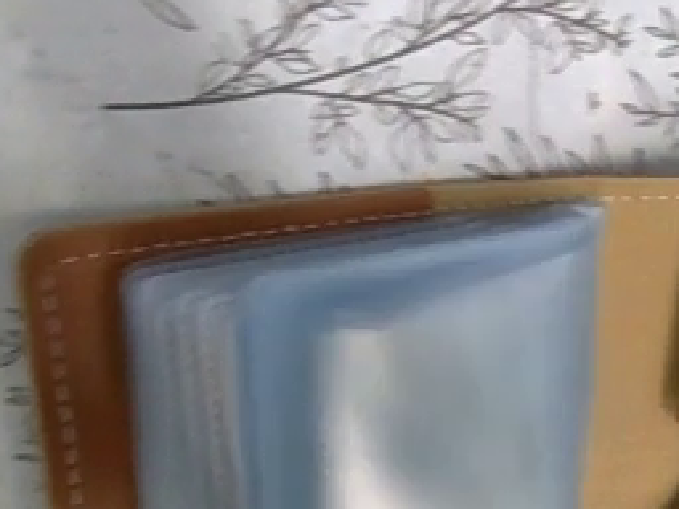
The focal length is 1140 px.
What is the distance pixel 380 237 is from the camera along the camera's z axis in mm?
160

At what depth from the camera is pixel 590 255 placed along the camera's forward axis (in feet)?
0.551

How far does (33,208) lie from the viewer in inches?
5.83

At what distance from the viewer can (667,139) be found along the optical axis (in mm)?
182

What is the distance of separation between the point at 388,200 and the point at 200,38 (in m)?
0.034

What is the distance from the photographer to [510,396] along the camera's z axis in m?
0.164

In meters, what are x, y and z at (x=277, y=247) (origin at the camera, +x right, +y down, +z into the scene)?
(-0.008, 0.000, 0.158)

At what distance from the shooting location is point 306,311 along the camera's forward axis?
148 mm

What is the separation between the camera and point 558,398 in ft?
0.553

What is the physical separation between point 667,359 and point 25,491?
10.2 cm

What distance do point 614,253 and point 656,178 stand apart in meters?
0.014

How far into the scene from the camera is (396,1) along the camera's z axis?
0.523ft

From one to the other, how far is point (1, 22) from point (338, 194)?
0.048 meters

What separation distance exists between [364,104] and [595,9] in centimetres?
3.9

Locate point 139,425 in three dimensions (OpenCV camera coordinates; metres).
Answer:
(-0.027, 0.024, 0.158)

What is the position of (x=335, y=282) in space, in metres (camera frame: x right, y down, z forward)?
(0.000, 0.004, 0.150)

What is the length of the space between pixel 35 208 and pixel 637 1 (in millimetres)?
92

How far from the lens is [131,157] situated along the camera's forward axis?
5.95 inches
